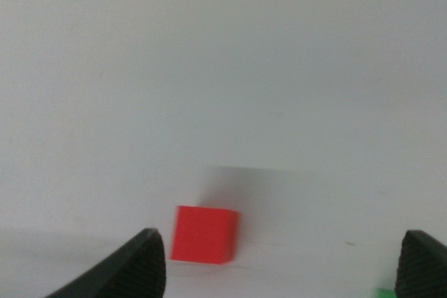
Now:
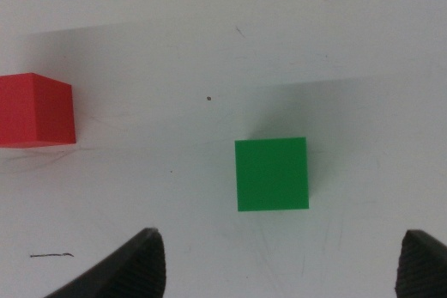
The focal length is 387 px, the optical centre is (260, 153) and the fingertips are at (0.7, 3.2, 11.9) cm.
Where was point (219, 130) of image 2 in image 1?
[356, 272]
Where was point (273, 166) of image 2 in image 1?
out of view
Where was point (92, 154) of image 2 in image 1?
[244, 272]
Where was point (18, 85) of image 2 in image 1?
[214, 216]
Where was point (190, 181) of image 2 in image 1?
out of view
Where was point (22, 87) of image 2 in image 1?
[217, 218]
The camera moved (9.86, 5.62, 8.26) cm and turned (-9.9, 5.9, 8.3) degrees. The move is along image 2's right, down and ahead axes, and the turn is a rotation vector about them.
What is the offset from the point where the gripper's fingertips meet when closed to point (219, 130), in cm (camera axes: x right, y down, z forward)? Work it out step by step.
Same point in image 1: (356, 272)
Lens distortion: small
Without the rotation = (356, 272) rotated by (9.9, -5.9, -8.3) degrees = (323, 189)
Parallax in x = 323 - 219 = 104 px
Pixels from centre = 323 - 260 = 63 px
Depth = (focal length · move right - pixels from centre · move ahead) / parallax = (387 · 9.86 - 63 · 8.26) / 104 = (3815.82 - 520.38) / 104 = 3295.44 / 104 = 31.7 cm
Right of the camera = (x - centre x) · depth / focal length = (219 - 260) · 31.7 / 387 = -3.4 cm
Down from the camera = (y - centre y) · depth / focal length = (130 - 153) · 31.7 / 387 = -1.9 cm
From the fingertips = (right, down, depth) - fingertips = (-3.4, -1.9, 31.7) - (0.7, 3.2, 11.9) = (-4.1, -5.1, 19.8) cm
Would closing now pinch that exact spot? no
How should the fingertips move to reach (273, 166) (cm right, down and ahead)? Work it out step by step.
Same point in image 1: out of view, so can't triangulate
Depth by eye ≈ 26.5 cm
Right of the camera = (x - centre x) · depth / focal length = (273 - 260) · 26.5 / 387 = 0.9 cm
Down from the camera = (y - centre y) · depth / focal length = (166 - 153) · 26.5 / 387 = 0.9 cm
From the fingertips = (right, down, depth) - fingertips = (0.9, 0.9, 26.5) - (0.7, 3.2, 11.9) = (0.2, -2.3, 14.6) cm
Would closing now pinch that exact spot? no
